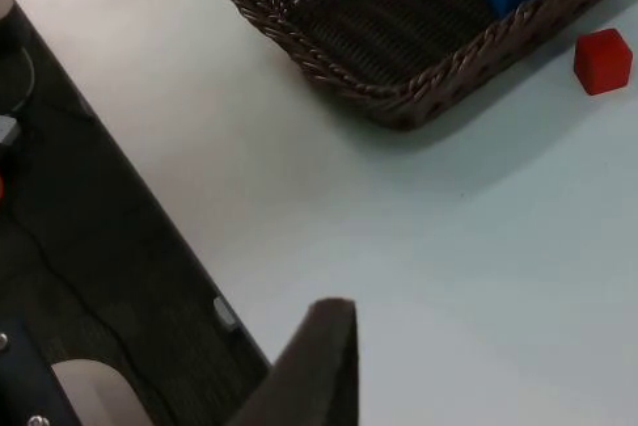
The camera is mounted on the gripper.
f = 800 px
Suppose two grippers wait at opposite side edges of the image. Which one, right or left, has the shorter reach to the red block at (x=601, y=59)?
Right.
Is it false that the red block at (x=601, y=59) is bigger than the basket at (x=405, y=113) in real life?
Yes.
